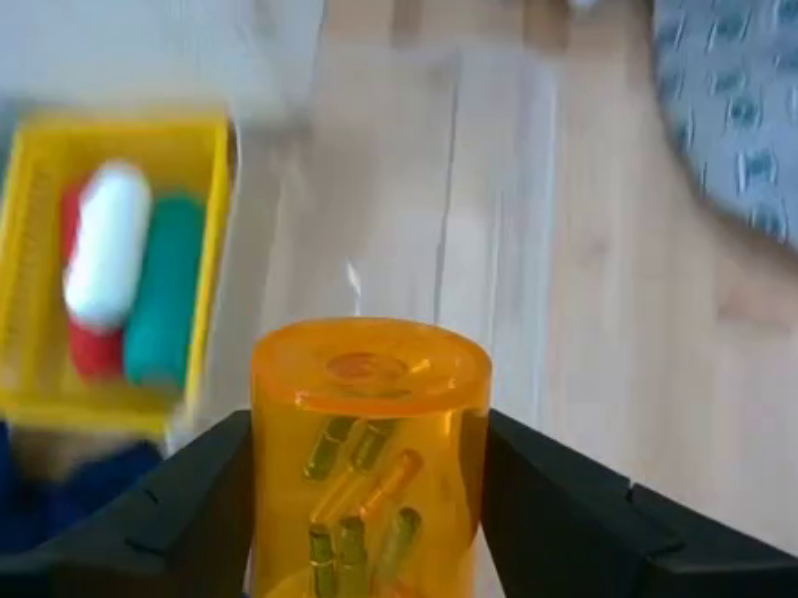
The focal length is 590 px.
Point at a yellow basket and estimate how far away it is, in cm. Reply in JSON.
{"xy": [28, 389], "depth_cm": 30.5}
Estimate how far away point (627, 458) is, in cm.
27.7
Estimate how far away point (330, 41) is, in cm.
35.1
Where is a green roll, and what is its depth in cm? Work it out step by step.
Location: (157, 330)
Edges: (139, 288), (195, 295)
Apparent span = √((195 − 139)² + (295 − 288)²) = 56 px
Physical span ≈ 2.7 cm
Distance from the camera = focal length × physical span / apparent span = 590 × 2.7 / 56 = 28.4 cm
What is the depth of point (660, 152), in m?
0.305
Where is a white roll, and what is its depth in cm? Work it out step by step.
Location: (101, 278)
Edges: (75, 239), (143, 253)
Apparent span = √((143 − 75)² + (253 − 239)²) = 69 px
Physical span ≈ 3.1 cm
Distance from the camera = focal length × physical span / apparent span = 590 × 3.1 / 69 = 26.5 cm
